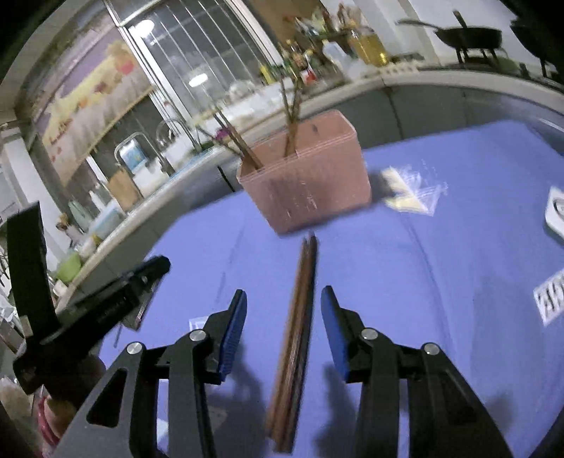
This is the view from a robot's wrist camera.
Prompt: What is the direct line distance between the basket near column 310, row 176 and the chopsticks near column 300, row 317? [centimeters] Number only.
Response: 16.5

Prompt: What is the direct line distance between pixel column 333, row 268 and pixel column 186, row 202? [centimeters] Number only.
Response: 69.1

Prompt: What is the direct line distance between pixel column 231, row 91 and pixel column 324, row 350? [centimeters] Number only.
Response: 128.6

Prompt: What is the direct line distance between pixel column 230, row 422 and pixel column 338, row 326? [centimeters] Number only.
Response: 17.8

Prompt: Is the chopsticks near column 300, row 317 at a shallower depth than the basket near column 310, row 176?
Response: yes

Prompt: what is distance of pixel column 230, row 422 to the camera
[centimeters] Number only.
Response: 15.5

